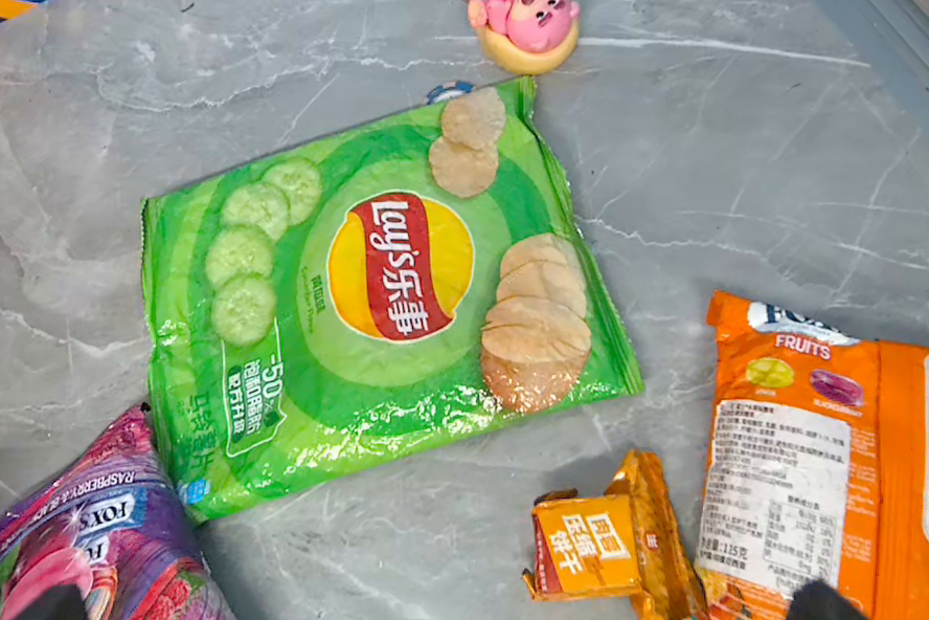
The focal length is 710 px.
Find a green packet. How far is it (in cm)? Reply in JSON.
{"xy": [377, 300], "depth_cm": 34.7}
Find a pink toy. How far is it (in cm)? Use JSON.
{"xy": [523, 16], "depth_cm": 38.0}
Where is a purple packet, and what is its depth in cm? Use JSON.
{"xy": [97, 535], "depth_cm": 31.7}
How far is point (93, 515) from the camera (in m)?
0.323
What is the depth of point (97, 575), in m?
0.307
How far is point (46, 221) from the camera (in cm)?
45.0
